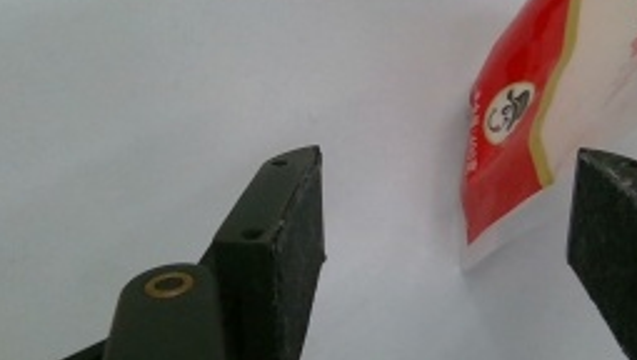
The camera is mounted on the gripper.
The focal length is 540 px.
Depth-wise, the surface at x=33, y=111 or the surface at x=540, y=101: which comes first?
Answer: surface at x=540, y=101
Depth-wise, the surface at x=268, y=241 or the surface at x=36, y=233: which comes first?
Answer: surface at x=268, y=241
depth from camera for the surface at x=103, y=58
[centimetres] Roughly is fine.
Answer: 19
is the surface at x=263, y=148 closer than 8 cm to the camera
Return a boolean.
Answer: false
